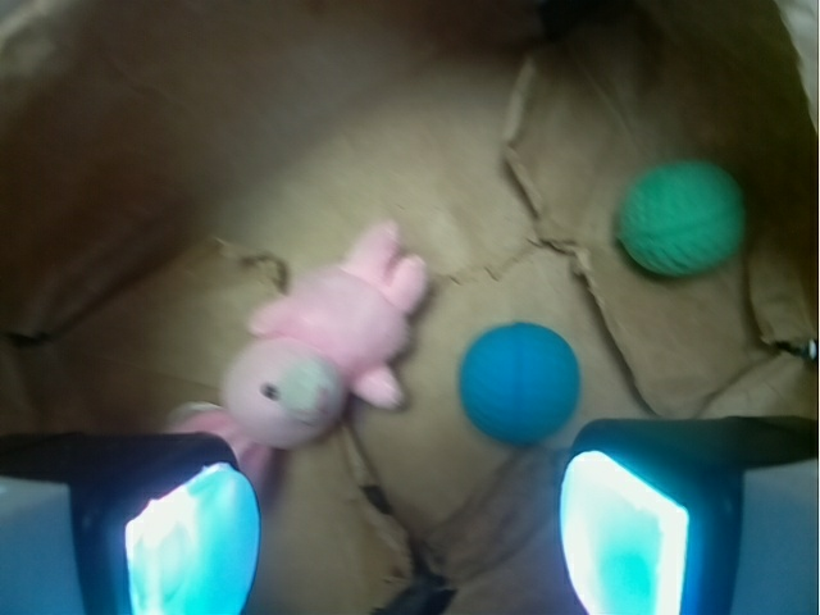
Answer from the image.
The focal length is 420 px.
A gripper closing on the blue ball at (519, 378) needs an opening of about 0.037 metres.
